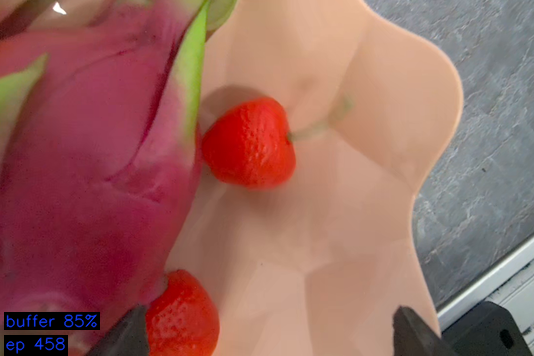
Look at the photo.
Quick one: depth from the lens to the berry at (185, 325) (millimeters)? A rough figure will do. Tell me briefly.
Somewhere near 118mm.
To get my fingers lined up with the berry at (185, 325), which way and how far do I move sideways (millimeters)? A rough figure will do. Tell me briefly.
Around 29mm left.
